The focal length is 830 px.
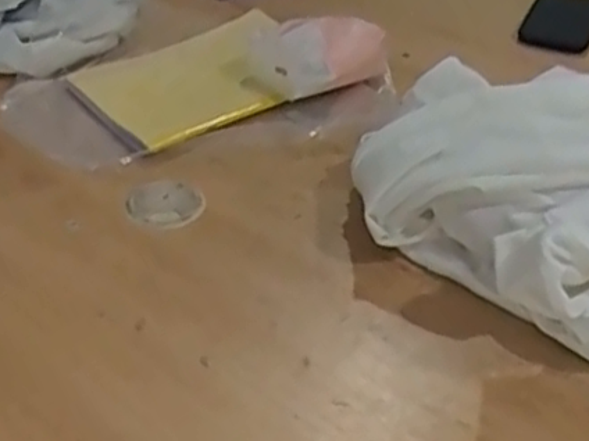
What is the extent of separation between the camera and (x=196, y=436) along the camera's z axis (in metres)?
0.511

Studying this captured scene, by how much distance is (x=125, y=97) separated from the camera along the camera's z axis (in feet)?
2.743

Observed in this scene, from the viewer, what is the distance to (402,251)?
25.06 inches

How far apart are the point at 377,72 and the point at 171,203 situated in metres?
0.263

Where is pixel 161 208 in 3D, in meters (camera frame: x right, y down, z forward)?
(-0.110, -0.010, 0.679)

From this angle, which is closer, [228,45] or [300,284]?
[300,284]

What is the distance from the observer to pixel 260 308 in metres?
0.598

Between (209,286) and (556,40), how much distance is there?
53.4 cm

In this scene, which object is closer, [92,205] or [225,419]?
[225,419]

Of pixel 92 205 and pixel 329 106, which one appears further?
pixel 329 106

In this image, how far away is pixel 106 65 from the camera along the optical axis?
858 millimetres

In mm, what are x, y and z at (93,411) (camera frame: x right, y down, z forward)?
(-127, 121, 522)

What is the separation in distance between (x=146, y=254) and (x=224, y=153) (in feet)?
0.469

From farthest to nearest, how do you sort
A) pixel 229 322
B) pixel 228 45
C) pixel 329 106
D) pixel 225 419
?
1. pixel 228 45
2. pixel 329 106
3. pixel 229 322
4. pixel 225 419

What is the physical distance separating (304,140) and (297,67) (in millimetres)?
70

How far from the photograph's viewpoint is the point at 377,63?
81.6 cm

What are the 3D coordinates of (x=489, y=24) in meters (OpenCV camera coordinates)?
(0.223, -0.225, 0.949)

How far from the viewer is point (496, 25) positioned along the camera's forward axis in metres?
0.945

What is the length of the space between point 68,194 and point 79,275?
0.096 meters

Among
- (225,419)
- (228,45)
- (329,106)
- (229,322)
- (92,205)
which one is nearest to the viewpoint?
(225,419)

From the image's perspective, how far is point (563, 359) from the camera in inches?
22.41

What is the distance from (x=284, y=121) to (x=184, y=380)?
12.33 inches

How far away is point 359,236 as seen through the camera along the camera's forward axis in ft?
2.158
